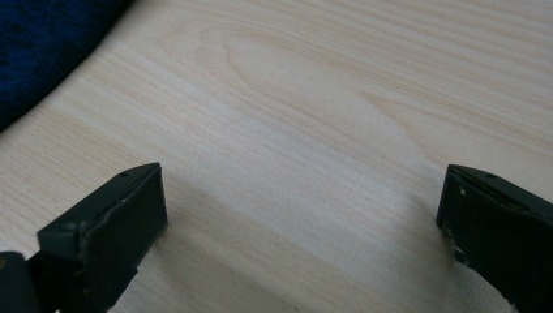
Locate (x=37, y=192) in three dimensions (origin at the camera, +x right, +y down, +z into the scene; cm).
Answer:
(-9.1, 1.4, 10.7)

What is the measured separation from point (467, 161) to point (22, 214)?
17.2cm

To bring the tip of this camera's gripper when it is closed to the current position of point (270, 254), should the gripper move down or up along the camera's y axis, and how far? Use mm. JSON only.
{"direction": "down", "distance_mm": 28}

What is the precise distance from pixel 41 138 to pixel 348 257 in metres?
0.13

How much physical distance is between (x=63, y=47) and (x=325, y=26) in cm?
12.7

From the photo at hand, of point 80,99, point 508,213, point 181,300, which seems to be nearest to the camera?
point 508,213

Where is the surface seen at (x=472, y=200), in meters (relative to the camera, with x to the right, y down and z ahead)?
(0.051, 0.011, 0.072)

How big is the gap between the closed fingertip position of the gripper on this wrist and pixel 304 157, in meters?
0.007

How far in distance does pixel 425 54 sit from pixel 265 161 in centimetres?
9.8

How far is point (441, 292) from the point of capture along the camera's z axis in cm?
9.3

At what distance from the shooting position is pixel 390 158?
0.375ft

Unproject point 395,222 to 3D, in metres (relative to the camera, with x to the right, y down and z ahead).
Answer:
(0.044, 0.024, 0.103)

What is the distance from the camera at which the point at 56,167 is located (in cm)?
11.2

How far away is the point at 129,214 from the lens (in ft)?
0.22

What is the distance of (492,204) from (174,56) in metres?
0.14

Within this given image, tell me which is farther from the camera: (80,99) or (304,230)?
(80,99)

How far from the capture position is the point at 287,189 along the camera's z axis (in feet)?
0.36

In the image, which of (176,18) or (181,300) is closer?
(181,300)

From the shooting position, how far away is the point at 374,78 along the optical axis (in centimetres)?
13.3

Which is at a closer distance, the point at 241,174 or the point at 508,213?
the point at 508,213

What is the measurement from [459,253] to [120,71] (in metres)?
0.16

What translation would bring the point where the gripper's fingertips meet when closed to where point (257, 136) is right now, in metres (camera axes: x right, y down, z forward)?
(-0.017, -0.015, 0.007)

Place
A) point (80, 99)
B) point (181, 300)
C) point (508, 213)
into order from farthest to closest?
point (80, 99) → point (181, 300) → point (508, 213)

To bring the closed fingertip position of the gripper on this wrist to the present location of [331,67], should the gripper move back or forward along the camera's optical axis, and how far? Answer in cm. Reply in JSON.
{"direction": "forward", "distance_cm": 2.3}

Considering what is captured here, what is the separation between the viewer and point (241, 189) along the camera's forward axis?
109 millimetres

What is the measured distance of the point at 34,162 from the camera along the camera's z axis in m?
0.11

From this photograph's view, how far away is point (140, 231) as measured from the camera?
0.07 m
